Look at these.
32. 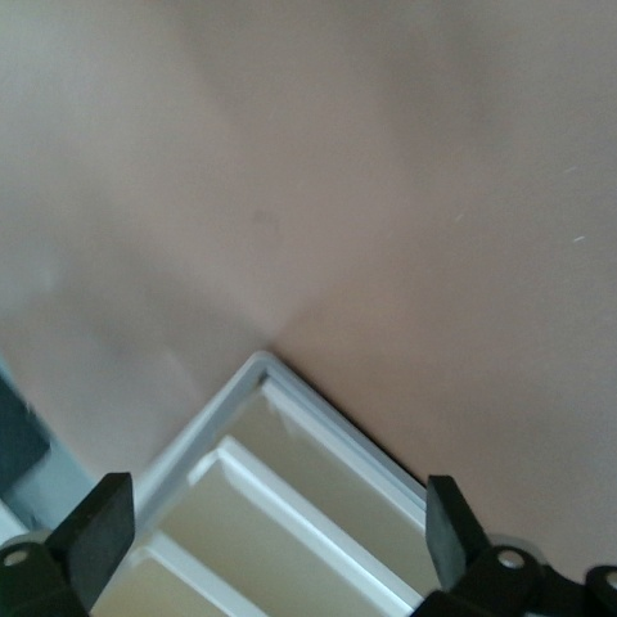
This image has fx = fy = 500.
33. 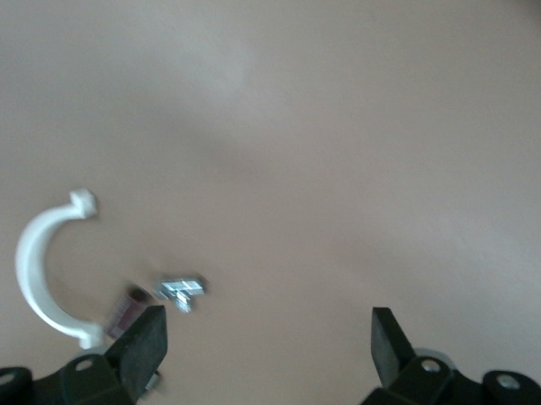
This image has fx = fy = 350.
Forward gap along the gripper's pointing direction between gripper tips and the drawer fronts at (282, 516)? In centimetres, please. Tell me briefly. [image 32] 16.6 cm.
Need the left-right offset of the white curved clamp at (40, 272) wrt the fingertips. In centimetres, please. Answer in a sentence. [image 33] I'd say 32.2 cm left.
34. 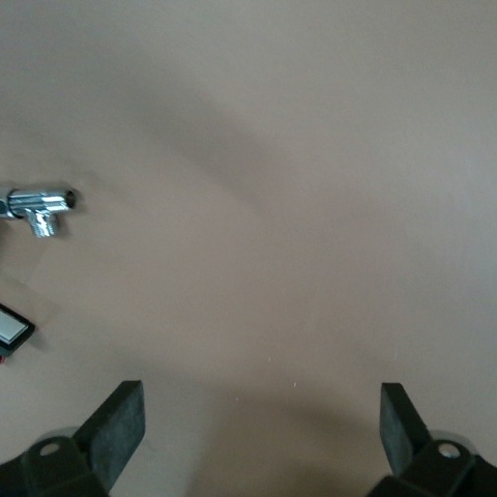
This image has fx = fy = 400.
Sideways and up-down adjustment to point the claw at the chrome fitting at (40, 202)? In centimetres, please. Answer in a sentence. Correction is 18.0 cm left and 8.8 cm up.
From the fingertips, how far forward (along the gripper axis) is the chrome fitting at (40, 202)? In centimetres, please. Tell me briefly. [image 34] 15.2 cm ahead.
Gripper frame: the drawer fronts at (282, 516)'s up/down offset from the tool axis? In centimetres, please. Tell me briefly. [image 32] About 9.0 cm down.
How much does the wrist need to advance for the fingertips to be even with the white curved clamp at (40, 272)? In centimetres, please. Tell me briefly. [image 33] Roughly 28.9 cm ahead of the tips.
